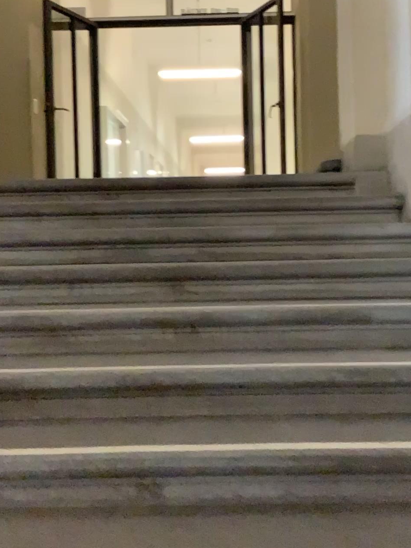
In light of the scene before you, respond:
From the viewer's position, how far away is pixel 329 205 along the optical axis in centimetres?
327

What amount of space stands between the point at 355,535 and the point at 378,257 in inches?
55.0

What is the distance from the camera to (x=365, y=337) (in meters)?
2.25

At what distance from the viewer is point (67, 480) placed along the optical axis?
1789mm

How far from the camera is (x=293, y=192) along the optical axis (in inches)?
136

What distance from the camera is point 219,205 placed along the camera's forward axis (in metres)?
3.30

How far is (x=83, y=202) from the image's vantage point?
11.1 ft

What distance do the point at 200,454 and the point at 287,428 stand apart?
26cm

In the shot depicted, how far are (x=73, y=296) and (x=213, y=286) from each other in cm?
51

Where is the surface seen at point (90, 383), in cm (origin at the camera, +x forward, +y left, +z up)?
(209, 34, -32)

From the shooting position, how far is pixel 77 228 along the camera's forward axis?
308 cm

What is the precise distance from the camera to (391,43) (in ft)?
10.6

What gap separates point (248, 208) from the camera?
10.7ft

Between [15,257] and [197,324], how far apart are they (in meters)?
0.88

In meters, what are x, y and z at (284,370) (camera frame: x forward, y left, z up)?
(2.07, -0.24, -0.29)

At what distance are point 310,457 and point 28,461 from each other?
69 cm

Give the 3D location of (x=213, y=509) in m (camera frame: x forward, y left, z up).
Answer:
(1.68, -0.02, -0.56)
